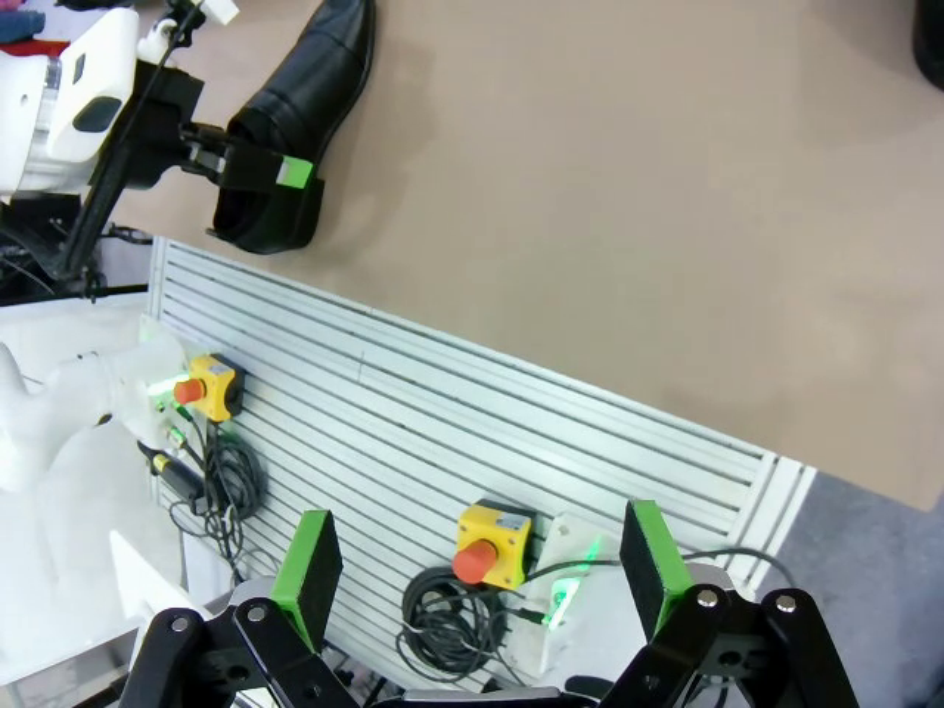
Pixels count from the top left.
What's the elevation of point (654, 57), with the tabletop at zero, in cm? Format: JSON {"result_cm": 0.0}
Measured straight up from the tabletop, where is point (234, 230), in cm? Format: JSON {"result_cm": 8.7}
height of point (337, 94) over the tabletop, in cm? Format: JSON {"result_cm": 3.3}
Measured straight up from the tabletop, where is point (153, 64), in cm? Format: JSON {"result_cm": 21.9}
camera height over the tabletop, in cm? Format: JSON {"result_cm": 39.0}
